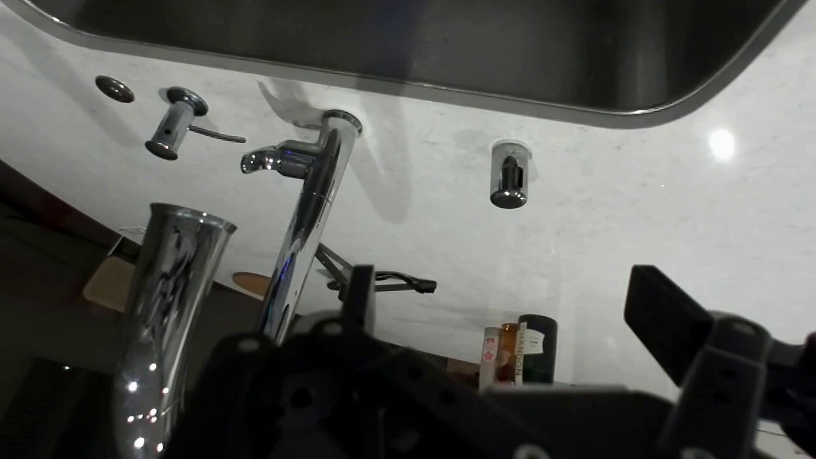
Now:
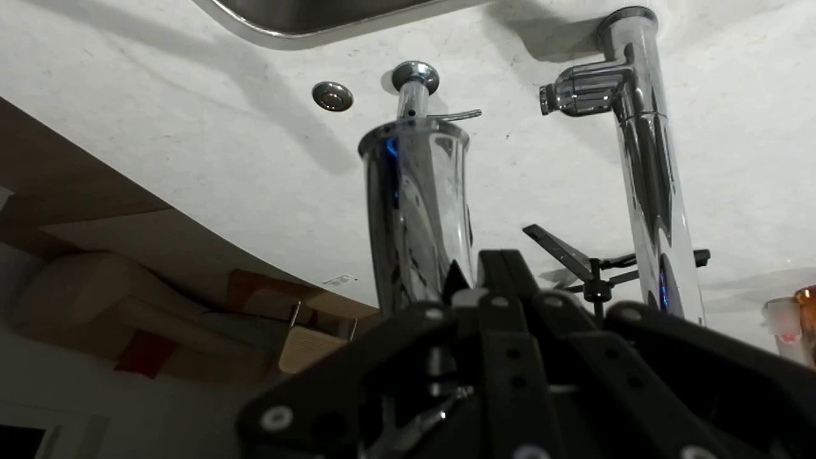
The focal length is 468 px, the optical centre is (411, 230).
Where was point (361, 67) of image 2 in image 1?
[139, 77]
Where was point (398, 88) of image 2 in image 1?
[172, 102]
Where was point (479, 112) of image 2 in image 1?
[244, 140]
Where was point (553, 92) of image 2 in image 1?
[265, 155]
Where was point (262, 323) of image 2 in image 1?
[84, 244]
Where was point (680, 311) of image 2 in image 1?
[270, 332]
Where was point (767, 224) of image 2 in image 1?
[470, 274]
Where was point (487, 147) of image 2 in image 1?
hidden
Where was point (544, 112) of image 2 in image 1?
[245, 172]
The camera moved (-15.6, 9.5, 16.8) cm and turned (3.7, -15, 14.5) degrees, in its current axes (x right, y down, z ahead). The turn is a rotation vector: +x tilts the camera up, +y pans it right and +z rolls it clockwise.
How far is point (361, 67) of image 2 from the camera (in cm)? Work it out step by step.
In image 1: (139, 77)
Lens distortion: small
With the camera's turn undone = (139, 77) rotated by (-3.7, 15, -14.5) degrees = (264, 174)
Disparity in y = 174 − 67 = 107 px
Pixels from centre = 174 − 230 = -56 px
Depth = (focal length × move down − pixels from centre × move ahead) / disparity = (468 × 9.5 − (-56) × 16.8) / 107 = (4446 − (-940.8)) / 107 = 5386.8 / 107 = 50.3 cm
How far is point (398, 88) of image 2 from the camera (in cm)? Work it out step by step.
In image 1: (172, 102)
Lens distortion: small
With the camera's turn undone = (172, 102) rotated by (-3.7, 15, -14.5) degrees = (294, 187)
Disparity in x = 294 − 398 = -104 px
Pixels from centre = 294 − 411 = -117 px
Depth = (focal length × move right − pixels from centre × move ahead) / disparity = (468 × (-15.6) − (-117) × 16.8) / (-104) = (-7300.8 − (-1965.6)) / (-104) = -5335.2 / (-104) = 51.3 cm
